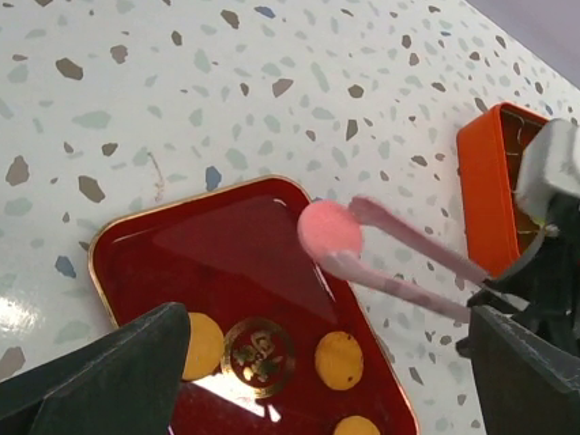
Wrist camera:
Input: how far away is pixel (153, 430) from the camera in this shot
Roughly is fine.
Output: Approximately 12 cm.
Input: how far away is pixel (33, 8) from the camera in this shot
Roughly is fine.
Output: Approximately 40 cm.
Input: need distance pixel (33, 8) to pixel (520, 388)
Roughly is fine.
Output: Approximately 42 cm.
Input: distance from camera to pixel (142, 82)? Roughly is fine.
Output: Approximately 42 cm.
